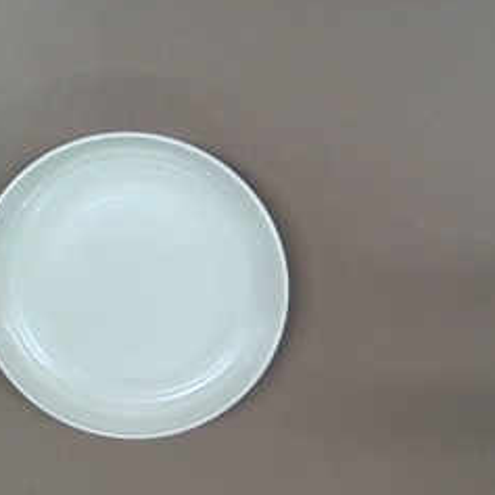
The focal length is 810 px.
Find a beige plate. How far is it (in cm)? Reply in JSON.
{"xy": [134, 285], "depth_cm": 53.1}
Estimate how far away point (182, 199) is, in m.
0.515
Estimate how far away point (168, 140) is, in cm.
48.9
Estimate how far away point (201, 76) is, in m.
0.504
